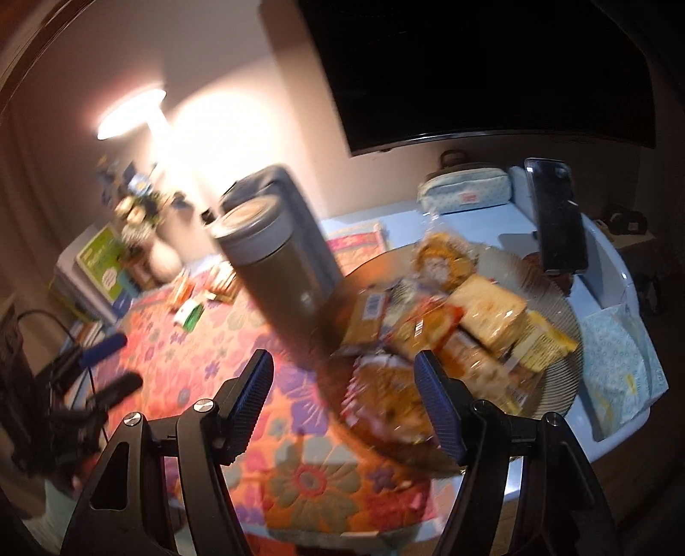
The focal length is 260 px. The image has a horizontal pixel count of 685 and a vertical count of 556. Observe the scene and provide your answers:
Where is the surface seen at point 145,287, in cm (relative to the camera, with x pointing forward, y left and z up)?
(67.7, 62.5, -1.0)

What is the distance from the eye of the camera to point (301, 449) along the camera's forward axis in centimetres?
23.6

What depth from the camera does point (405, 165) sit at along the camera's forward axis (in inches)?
20.67

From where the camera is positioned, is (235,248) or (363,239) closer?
(235,248)

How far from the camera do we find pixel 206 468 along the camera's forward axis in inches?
1.87

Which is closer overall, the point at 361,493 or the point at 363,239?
the point at 361,493

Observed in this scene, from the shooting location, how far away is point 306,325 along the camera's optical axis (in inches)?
10.45

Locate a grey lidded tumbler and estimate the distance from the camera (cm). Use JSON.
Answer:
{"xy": [274, 274], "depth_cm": 22.0}

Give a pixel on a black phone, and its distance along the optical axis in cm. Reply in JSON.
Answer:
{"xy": [559, 218], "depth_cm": 24.7}

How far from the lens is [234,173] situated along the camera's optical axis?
1.790 ft

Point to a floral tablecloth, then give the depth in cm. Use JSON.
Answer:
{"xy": [223, 342], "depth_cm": 40.1}

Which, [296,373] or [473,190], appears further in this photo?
[473,190]

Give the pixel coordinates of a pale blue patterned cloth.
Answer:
(621, 364)

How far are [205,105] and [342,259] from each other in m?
0.466

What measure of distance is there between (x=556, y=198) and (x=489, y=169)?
0.715 ft

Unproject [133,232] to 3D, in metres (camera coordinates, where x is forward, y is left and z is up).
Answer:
(0.512, 0.529, 0.135)

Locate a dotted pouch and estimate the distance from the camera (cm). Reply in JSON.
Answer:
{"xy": [465, 195], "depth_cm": 46.1}

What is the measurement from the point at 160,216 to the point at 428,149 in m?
0.675

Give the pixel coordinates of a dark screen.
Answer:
[492, 69]

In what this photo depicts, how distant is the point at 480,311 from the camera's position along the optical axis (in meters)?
0.214

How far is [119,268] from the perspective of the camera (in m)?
0.642

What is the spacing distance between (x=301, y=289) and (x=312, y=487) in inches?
7.84

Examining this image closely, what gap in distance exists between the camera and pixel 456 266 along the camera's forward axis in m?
0.273
